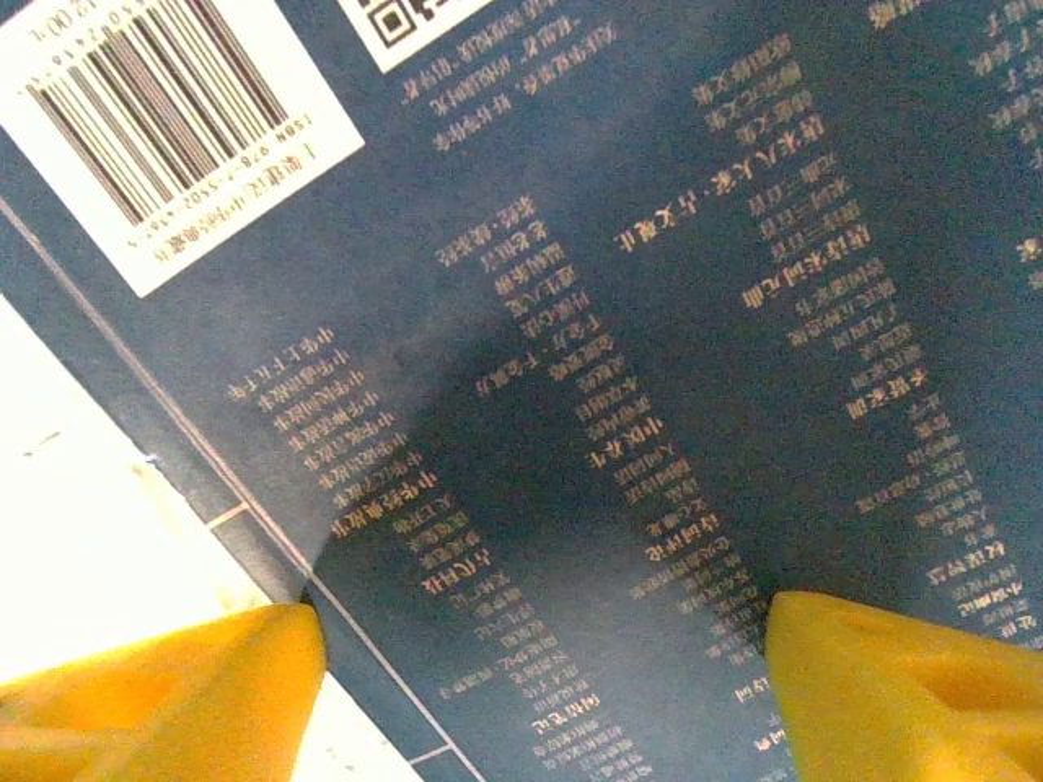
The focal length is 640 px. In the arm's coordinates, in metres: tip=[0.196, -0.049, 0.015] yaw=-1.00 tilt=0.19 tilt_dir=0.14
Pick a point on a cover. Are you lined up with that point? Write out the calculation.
Cover: at (652, 326)
Going straight down, the gripper lands at: (538, 616)
Error right in the picture ≈ 0.015 m
Error up in the picture ≈ 0.044 m
Picture right, in the arm's axes = (cos(yaw), sin(yaw)) = (cos(-1.00), sin(-1.00)) = (0.540, -0.841)
Picture up, in the arm's axes = (-sin(yaw), cos(yaw)) = (0.841, 0.540)
Move = error right * picture right + error up * picture up = 0.015 * (0.540, -0.841) + 0.044 * (0.841, 0.540) = (0.045, 0.011) m
New position = tip + move = (0.196, -0.049) + (0.045, 0.011) = (0.241, -0.038) m
Length of the move = sqrt(0.045^2 + 0.011^2) = 0.046 m
Lined up (within 0.02 m)? 0.046 >= 0.02, so no
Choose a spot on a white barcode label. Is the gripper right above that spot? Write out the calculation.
White barcode label: at (181, 132)
Going straight down, the gripper lands at: (538, 616)
Error right in the picture ≈ -0.041 m
Error up in the picture ≈ 0.069 m
Picture right, in the arm's axes = (cos(yaw), sin(yaw)) = (cos(-1.00), sin(-1.00)) = (0.540, -0.841)
Picture up, in the arm's axes = (-sin(yaw), cos(yaw)) = (0.841, 0.540)
Move = error right * picture right + error up * picture up = -0.041 * (0.540, -0.841) + 0.069 * (0.841, 0.540) = (0.036, 0.072) m
New position = tip + move = (0.196, -0.049) + (0.036, 0.072) = (0.232, 0.023) m
Length of the move = sqrt(0.036^2 + 0.072^2) = 0.080 m
Lined up (within 0.02 m)? 0.080 >= 0.02, so no
